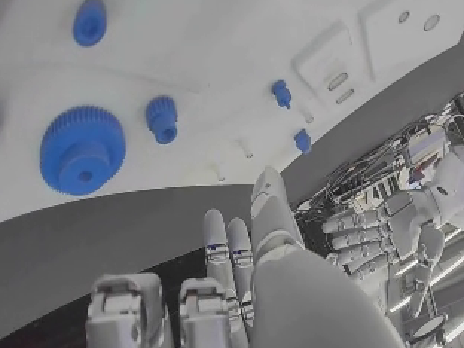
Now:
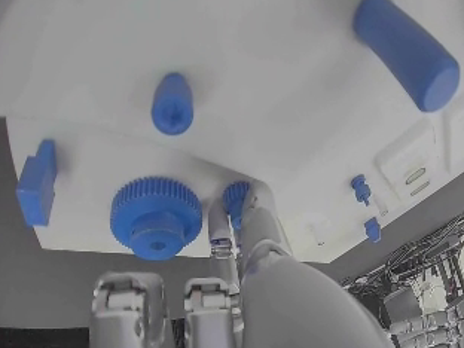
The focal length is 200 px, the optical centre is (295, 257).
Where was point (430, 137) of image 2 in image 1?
[346, 39]
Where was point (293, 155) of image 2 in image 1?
[208, 61]
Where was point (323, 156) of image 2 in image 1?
[238, 61]
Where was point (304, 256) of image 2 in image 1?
[237, 177]
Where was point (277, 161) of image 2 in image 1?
[193, 69]
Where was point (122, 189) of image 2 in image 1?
[50, 125]
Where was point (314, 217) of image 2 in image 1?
[240, 130]
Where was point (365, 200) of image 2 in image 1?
[286, 103]
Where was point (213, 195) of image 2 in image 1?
[136, 113]
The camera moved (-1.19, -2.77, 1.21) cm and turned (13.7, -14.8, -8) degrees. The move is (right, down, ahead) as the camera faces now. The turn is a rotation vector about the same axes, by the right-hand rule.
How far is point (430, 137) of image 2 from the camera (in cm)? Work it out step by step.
Same point in image 1: (346, 39)
Lens distortion: too large to triangulate
Depth ≈ 12.6 cm
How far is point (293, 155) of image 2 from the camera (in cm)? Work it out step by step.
Same point in image 1: (208, 61)
Lens distortion: too large to triangulate
Depth ≈ 11.3 cm
